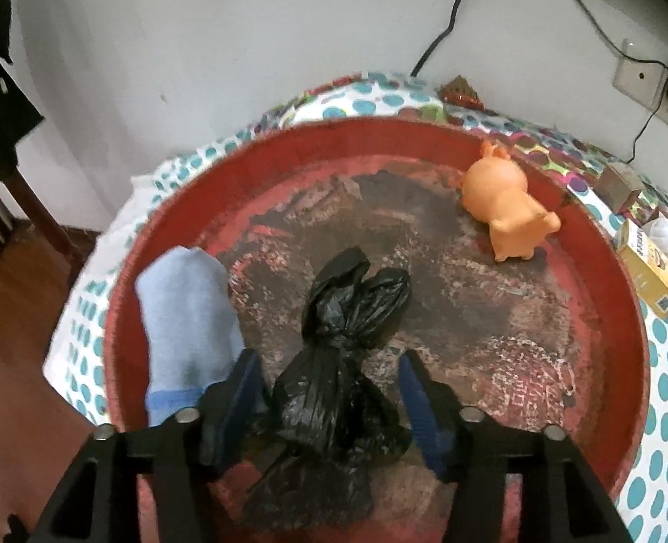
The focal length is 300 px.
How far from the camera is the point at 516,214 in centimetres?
15.4

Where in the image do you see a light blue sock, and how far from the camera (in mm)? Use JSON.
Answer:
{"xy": [186, 319], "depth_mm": 120}

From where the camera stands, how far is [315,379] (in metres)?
0.113

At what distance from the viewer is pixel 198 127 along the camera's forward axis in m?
0.484

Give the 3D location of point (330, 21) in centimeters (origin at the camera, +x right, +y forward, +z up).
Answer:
(-0.3, 29.6, 33.0)

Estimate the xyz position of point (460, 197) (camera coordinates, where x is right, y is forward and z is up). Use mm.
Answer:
(101, 222, 60)

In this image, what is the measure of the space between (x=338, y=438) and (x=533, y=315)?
0.144m

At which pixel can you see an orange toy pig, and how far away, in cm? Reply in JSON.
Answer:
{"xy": [506, 204], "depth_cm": 16.1}

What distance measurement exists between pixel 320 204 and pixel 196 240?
0.094 m

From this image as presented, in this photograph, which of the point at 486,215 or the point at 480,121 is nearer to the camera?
the point at 486,215

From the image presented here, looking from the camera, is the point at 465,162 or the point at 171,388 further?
the point at 465,162

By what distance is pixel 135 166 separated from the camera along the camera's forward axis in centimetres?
60.2

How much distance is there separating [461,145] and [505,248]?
107 millimetres

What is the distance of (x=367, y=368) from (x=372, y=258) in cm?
7.1

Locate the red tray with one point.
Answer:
(624, 339)

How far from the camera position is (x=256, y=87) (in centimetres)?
40.2

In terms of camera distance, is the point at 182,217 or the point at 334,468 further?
the point at 182,217

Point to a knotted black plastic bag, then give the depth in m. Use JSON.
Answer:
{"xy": [335, 378], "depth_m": 0.116}

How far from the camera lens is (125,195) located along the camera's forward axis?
70.4 cm

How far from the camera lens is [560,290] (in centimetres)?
16.9

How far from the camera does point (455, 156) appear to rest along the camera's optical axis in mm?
235
